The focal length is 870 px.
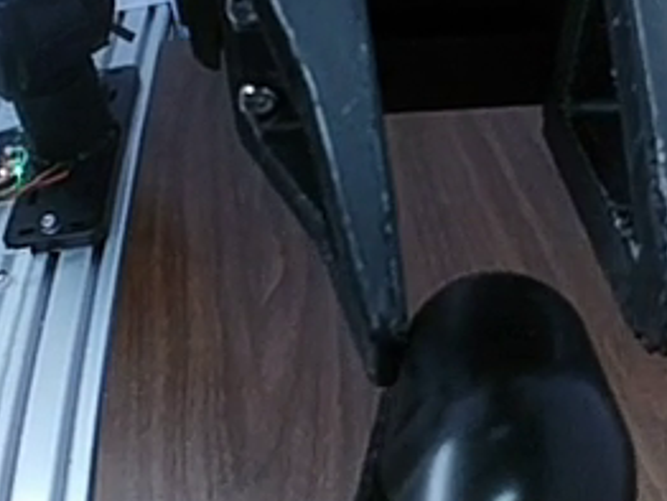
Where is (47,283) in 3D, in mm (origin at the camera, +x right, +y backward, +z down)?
(-173, -505, 23)

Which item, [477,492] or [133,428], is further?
[133,428]

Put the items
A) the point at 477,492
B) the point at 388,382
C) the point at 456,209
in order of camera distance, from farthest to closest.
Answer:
the point at 456,209 > the point at 388,382 > the point at 477,492

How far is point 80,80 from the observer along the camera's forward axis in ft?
1.76

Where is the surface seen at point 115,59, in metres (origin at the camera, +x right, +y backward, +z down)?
(-0.183, -0.693, -0.154)

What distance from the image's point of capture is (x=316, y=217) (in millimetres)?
131

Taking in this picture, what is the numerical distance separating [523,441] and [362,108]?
0.163 feet

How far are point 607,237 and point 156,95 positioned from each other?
1.823ft

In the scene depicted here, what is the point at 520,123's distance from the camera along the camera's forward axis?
0.55 m

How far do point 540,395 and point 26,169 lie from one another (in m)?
0.56

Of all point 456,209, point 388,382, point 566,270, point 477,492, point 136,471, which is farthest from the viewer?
point 456,209

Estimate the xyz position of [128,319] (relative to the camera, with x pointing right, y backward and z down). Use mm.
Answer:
(-113, -470, 39)

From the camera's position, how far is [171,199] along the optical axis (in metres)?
0.54

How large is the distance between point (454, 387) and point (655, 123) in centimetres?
4.8

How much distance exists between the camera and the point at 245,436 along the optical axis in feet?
1.32

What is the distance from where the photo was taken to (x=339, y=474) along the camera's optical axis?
380 millimetres

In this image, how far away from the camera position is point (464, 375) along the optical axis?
80 millimetres

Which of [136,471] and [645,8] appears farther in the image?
[136,471]

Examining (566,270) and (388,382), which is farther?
(566,270)

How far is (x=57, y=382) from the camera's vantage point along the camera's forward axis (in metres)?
0.44

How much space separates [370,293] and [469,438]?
3.1 centimetres

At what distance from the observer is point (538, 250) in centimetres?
46.1
